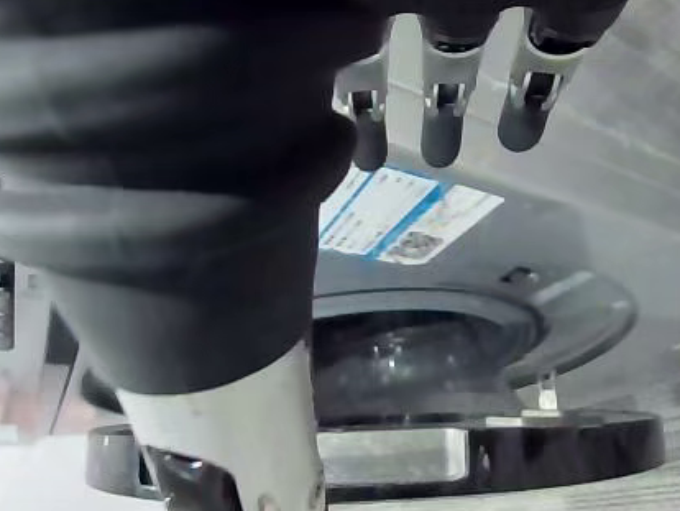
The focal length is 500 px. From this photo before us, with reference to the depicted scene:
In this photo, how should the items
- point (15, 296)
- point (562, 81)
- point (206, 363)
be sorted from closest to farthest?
1. point (206, 363)
2. point (562, 81)
3. point (15, 296)

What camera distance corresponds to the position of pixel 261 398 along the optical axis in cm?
7.3

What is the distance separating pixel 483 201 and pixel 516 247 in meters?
0.058

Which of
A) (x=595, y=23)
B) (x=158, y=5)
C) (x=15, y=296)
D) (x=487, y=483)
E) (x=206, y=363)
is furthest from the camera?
(x=15, y=296)

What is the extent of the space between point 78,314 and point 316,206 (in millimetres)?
33

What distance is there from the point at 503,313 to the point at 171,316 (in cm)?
34.5

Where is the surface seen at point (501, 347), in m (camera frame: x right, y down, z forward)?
(0.142, 0.080, 0.422)

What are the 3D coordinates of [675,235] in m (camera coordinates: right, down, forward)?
(0.208, -0.012, 0.291)

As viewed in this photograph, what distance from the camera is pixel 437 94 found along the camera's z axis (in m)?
0.150

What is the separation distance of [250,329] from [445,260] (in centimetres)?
23.4

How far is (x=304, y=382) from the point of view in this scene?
0.080m

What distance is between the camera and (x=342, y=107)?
13.9 cm

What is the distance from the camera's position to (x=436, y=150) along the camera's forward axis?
0.169 metres

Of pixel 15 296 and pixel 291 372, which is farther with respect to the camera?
pixel 15 296

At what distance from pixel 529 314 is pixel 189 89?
37.2cm

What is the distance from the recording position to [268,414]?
75mm

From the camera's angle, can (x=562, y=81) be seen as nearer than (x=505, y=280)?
Yes

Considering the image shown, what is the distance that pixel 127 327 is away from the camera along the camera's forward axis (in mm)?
63

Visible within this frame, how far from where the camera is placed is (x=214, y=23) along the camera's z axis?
4.8 centimetres

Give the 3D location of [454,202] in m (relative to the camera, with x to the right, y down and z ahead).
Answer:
(0.056, -0.026, 0.239)

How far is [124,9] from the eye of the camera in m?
0.046

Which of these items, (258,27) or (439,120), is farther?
(439,120)

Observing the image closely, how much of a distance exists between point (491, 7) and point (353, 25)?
36mm
